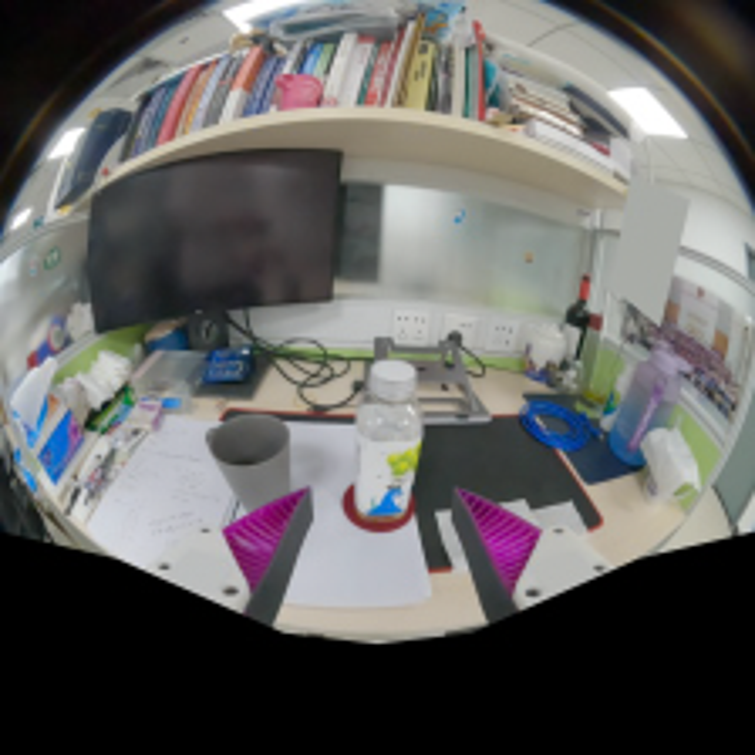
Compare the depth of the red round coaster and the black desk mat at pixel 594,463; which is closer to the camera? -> red round coaster
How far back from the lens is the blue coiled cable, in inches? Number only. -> 18.2
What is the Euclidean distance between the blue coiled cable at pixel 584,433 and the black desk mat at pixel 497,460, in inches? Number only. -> 8.8
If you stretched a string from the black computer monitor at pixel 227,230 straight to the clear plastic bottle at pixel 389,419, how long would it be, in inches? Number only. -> 18.1
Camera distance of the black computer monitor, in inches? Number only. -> 17.2
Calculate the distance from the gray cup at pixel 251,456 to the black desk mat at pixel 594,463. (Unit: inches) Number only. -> 21.3
